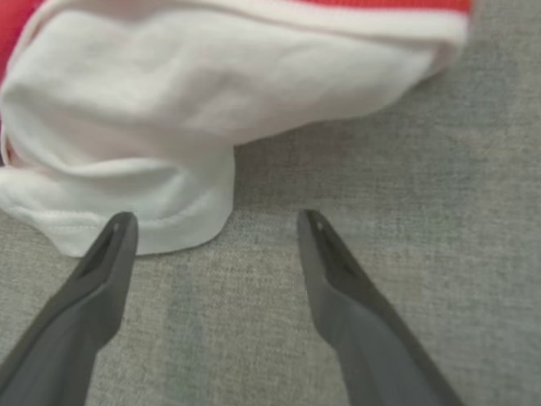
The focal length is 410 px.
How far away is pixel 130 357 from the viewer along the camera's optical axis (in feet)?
0.366

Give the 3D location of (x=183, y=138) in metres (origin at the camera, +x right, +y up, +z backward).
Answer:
(-0.019, 0.014, -0.085)

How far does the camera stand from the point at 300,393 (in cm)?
9.9

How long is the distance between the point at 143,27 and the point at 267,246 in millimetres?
66

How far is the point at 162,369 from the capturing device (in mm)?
108

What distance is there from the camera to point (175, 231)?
11.2cm

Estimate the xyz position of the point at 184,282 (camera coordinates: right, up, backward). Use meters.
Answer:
(-0.025, -0.023, -0.115)

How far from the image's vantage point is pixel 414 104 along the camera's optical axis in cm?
12.1

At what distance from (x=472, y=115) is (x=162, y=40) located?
0.280 ft

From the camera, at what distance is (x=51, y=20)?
7.4 centimetres

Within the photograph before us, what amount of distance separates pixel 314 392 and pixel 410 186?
0.056m

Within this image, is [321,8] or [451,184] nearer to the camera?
[321,8]

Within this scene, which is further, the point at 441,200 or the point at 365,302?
the point at 441,200

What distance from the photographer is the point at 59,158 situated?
95mm

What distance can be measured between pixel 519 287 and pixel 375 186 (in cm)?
3.8

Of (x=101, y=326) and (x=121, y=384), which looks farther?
(x=121, y=384)

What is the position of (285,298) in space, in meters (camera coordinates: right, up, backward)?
(0.004, -0.025, -0.107)

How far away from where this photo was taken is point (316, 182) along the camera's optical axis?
118 millimetres

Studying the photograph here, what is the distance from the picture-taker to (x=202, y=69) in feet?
0.234

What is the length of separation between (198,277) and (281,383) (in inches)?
1.39

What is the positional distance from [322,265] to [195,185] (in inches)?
1.47
